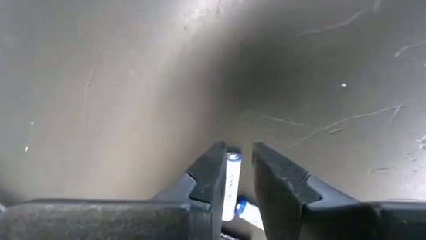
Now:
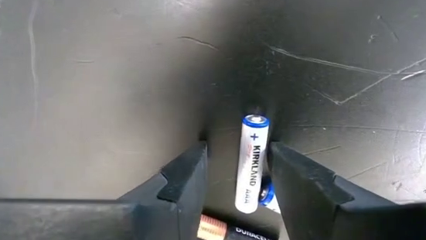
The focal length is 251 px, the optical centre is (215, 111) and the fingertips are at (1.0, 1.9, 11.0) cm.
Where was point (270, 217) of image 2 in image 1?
[243, 224]
